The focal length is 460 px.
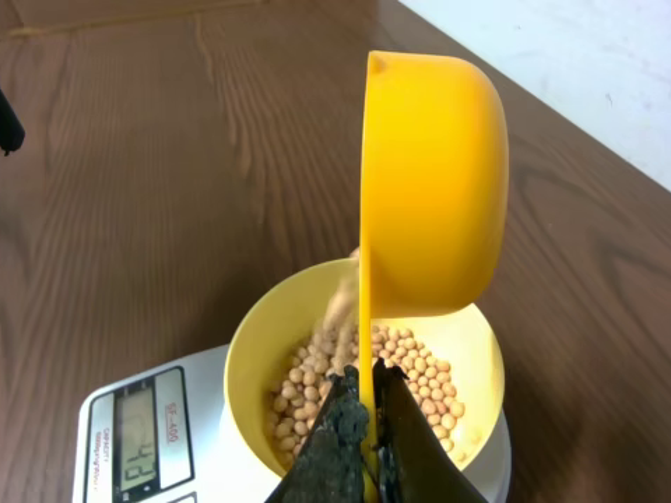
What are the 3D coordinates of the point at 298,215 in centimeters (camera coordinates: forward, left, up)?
(39.2, 3.1, 3.1)

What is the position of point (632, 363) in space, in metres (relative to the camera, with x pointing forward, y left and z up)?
(0.275, -0.187, -0.071)

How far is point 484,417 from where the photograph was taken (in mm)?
180

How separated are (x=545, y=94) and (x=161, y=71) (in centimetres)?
49.1

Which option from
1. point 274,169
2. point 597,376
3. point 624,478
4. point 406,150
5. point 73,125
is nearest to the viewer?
point 406,150

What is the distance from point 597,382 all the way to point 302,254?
220 millimetres

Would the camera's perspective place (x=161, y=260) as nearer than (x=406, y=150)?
No

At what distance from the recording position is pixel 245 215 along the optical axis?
15.60 inches

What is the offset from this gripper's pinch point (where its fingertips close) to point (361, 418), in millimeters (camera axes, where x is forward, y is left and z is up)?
(-20, 0, 7)

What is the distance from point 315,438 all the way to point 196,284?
0.293m

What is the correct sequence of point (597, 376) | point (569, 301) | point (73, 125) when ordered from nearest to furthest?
1. point (597, 376)
2. point (569, 301)
3. point (73, 125)

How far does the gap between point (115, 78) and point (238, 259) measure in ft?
1.326

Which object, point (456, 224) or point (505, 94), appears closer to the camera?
point (456, 224)

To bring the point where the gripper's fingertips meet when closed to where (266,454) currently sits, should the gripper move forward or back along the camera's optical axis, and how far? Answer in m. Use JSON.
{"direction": "forward", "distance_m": 0.090}

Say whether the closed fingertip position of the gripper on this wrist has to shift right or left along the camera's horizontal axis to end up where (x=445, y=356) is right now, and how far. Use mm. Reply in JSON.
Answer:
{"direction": "right", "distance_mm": 53}

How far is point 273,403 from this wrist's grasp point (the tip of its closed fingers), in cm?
13.1

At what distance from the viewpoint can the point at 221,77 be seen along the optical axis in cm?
59.7

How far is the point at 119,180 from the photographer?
44.4cm

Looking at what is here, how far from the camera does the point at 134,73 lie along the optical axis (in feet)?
2.035

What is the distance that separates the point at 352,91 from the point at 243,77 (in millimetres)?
150

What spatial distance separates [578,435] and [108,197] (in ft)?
1.368

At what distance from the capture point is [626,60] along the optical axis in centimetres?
39.6

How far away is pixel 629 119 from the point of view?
0.410 metres

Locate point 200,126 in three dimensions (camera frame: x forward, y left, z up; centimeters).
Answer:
(50.8, 14.9, 13.9)

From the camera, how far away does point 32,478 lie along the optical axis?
25.2cm

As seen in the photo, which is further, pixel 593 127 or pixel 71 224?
pixel 593 127

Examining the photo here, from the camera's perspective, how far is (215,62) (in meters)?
0.631
